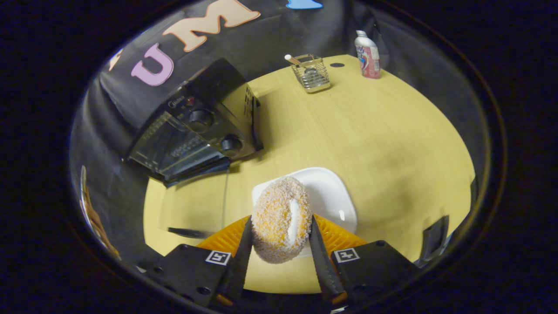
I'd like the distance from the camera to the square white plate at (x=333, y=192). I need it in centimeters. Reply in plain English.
It's 19.1 cm away.
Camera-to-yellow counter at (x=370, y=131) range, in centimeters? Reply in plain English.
22.5 cm from the camera.
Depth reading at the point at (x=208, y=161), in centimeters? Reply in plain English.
The depth is 27.6 cm.
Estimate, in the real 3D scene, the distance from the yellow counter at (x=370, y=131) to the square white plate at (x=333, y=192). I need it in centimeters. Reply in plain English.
The distance is about 15.2 cm.
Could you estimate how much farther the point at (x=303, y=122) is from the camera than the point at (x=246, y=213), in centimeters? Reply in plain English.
6.7 cm more distance.
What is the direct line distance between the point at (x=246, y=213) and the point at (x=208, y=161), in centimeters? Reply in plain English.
I'd say 15.0 cm.
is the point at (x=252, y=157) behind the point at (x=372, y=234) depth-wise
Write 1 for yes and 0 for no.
1
